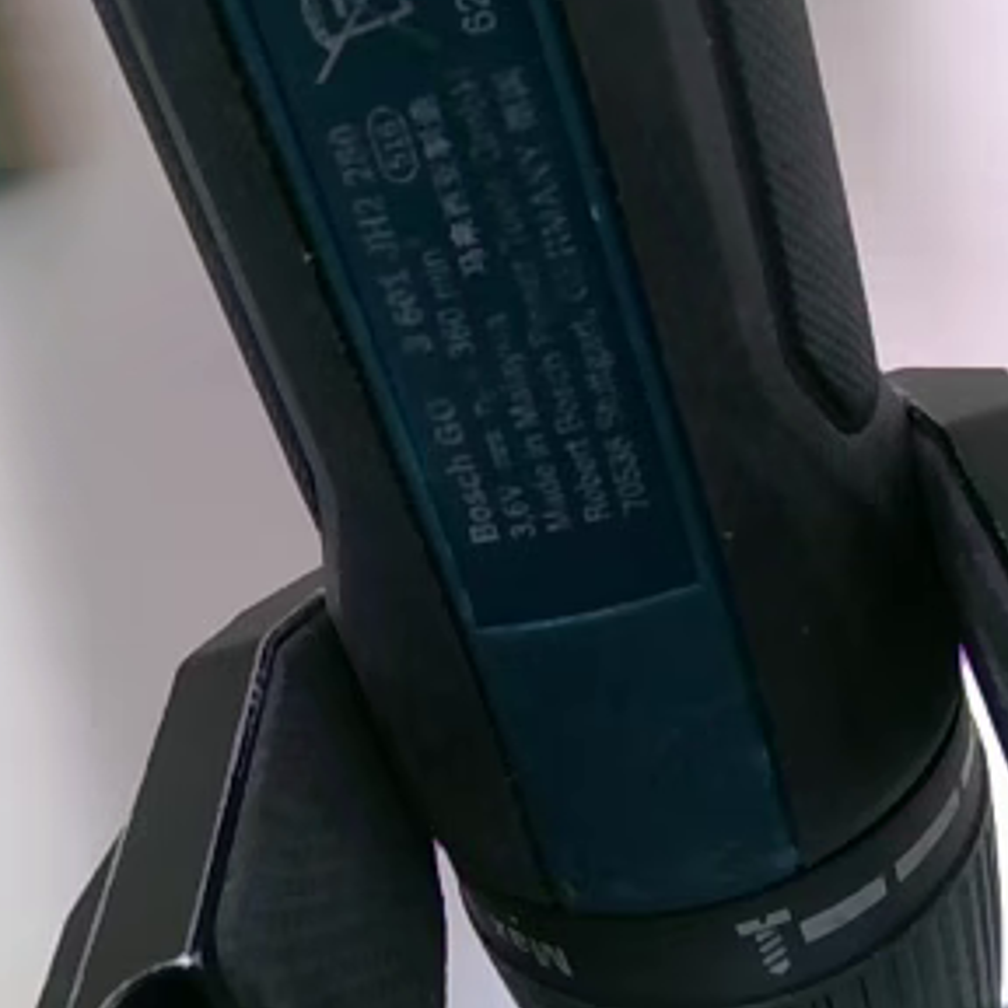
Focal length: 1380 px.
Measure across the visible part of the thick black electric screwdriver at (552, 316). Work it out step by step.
True size ≈ 3.1 cm
Opposite edges: (261, 385), (853, 246)
Apparent size = √((853 - 261)² + (385 - 246)²) = 608 px
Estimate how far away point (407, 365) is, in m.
0.065
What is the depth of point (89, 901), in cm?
6.6
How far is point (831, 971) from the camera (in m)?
0.080
